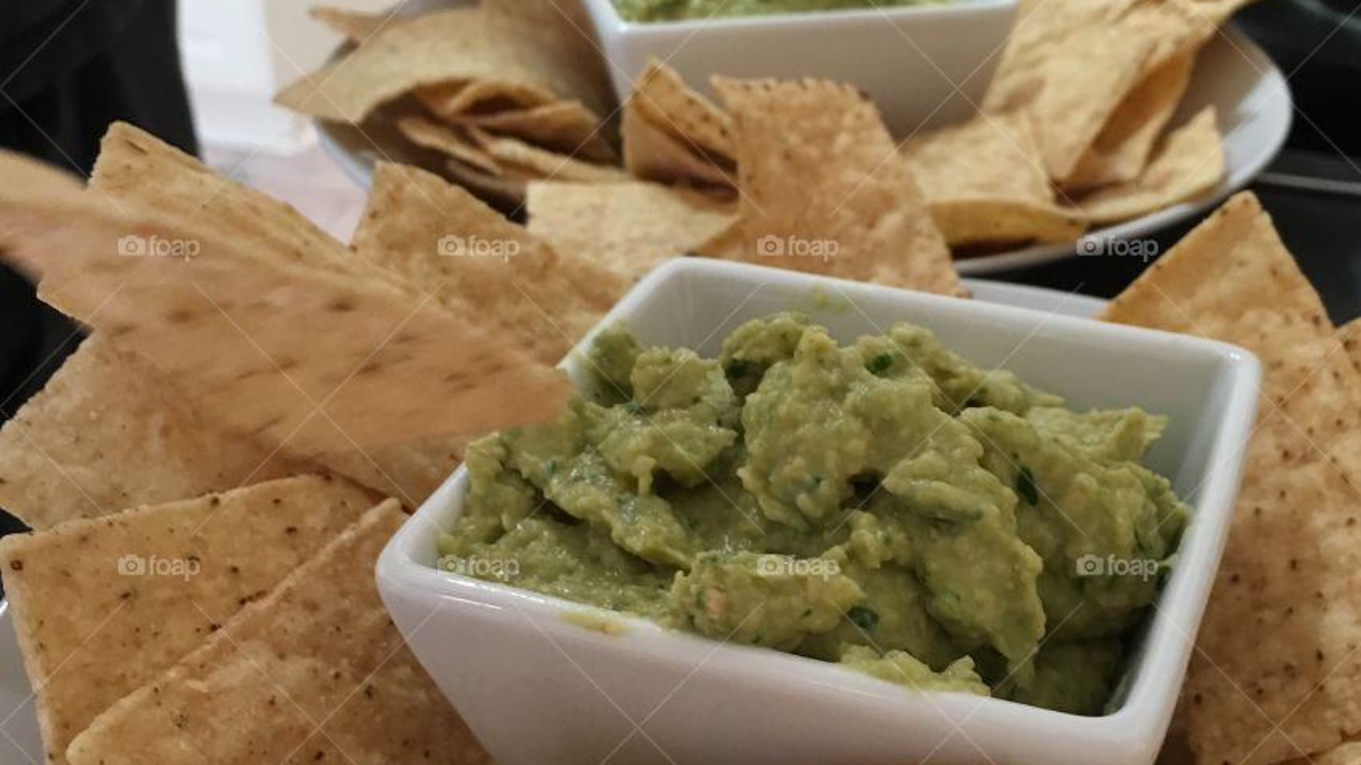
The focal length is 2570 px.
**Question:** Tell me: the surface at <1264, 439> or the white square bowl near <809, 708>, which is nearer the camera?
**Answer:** the white square bowl near <809, 708>

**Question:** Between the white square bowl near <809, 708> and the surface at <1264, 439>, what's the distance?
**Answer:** 106 mm

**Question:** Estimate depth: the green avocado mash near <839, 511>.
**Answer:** 379 mm

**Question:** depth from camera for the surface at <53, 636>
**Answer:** 386 mm

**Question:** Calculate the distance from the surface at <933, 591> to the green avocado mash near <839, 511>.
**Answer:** 18 mm

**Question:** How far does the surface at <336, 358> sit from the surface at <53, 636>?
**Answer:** 62 mm

